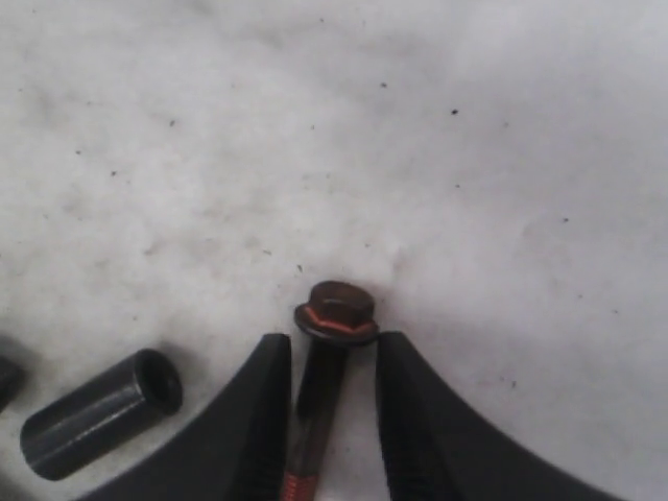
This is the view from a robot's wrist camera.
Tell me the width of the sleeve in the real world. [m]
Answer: about 0.017 m
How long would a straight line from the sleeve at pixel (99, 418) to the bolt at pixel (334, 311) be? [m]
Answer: about 0.061 m
